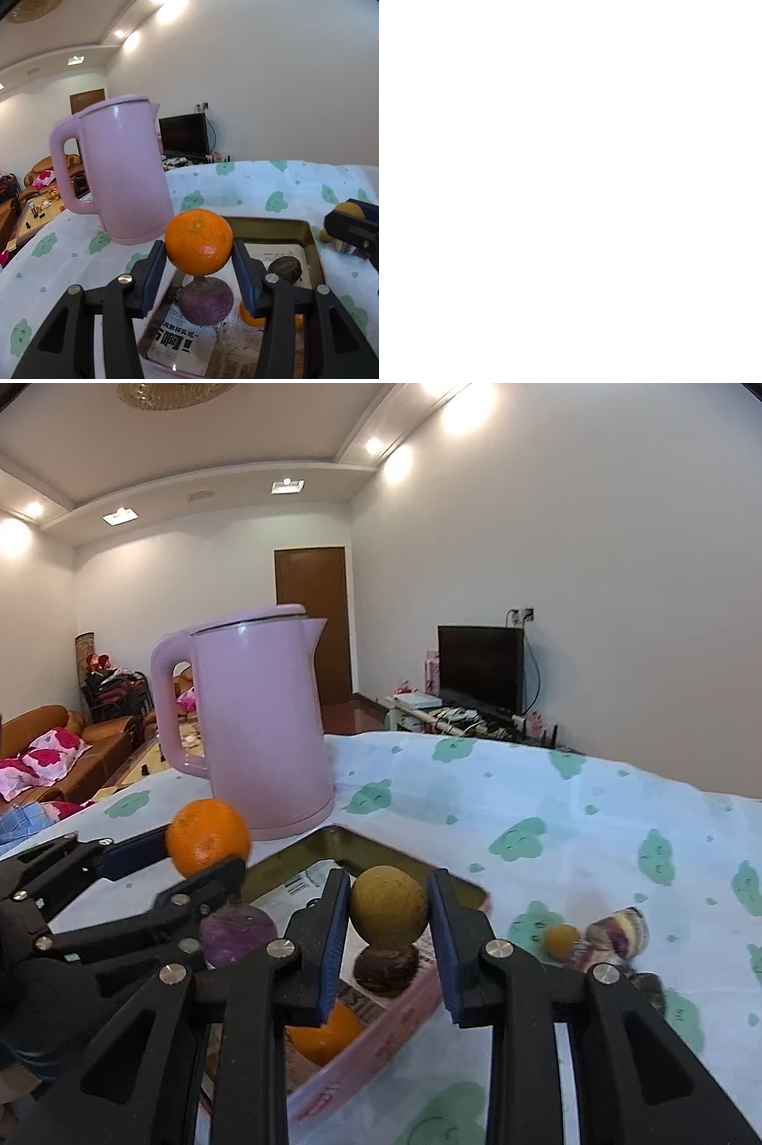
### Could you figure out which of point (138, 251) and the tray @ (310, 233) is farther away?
Point (138, 251)

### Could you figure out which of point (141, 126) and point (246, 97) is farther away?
Point (246, 97)

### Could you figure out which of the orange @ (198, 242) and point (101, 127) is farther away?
Point (101, 127)

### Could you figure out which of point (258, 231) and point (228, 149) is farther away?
Point (228, 149)

